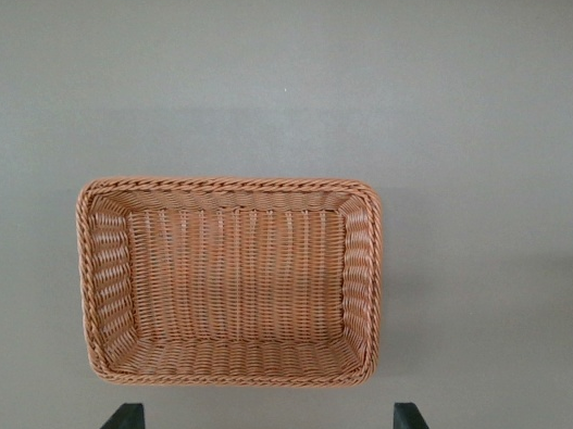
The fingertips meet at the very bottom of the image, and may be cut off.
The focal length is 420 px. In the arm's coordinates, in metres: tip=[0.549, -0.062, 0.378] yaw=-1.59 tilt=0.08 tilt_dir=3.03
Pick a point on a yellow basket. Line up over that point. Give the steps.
Yellow basket: at (220, 280)
Spot straight below the gripper: (291, 253)
Gap right in the picture ≈ -0.090 m
Gap up in the picture ≈ -0.034 m
Picture right, in the arm's axes = (cos(yaw), sin(yaw)) = (cos(-1.59), sin(-1.59)) = (-0.019, -1.000)
Picture up, in the arm's axes = (-sin(yaw), cos(yaw)) = (1.000, -0.019)
Move = gap right × picture right + gap up × picture up = -0.090 × (-0.019, -1.000) + (-0.034) × (1.000, -0.019) = (-0.032, 0.091) m
Goal = tip + move = (0.549, -0.062) + (-0.032, 0.091) = (0.517, 0.029) m
Distance to move = √((-0.032)² + 0.091²) = 0.096 m
Already lined up (within 0.02 m)? 0.096 ≥ 0.02, so no
